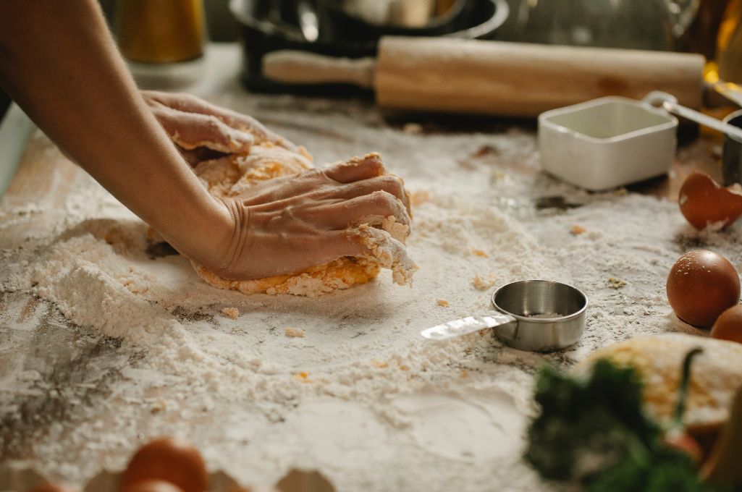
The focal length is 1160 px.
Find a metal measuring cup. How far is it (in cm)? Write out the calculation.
Position in the image: (525, 317)
Opposite edges: (420, 333), (586, 308)
Span in pixels = √((586 − 420)² + (333 − 308)²) = 168 px
True span ≈ 10.0 cm
Depth = focal length × true span ÷ span in pixels = 1160 × 10.0 ÷ 168 = 69.0 cm
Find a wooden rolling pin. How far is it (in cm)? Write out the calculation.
Position in the image: (494, 76)
Opposite edges: (263, 69), (702, 79)
Span in pixels = √((702 − 263)² + (79 − 69)²) = 439 px
True span ≈ 39.8 cm
Depth = focal length × true span ÷ span in pixels = 1160 × 39.8 ÷ 439 = 105.2 cm
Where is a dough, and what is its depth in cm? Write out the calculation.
Position in the image: (318, 276)
Opposite edges: (196, 166), (403, 284)
Span in pixels = √((403 − 196)² + (284 − 166)²) = 238 px
True span ≈ 15.6 cm
Depth = focal length × true span ÷ span in pixels = 1160 × 15.6 ÷ 238 = 76.0 cm
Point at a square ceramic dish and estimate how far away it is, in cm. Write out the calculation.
Position in the image: (606, 142)
Opposite edges: (538, 144), (675, 140)
Span in pixels = √((675 − 538)² + (144 − 140)²) = 137 px
True span ≈ 10.8 cm
Depth = focal length × true span ÷ span in pixels = 1160 × 10.8 ÷ 137 = 91.4 cm
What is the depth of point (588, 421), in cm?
52.7
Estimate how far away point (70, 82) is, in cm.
63.9
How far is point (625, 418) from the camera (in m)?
0.534
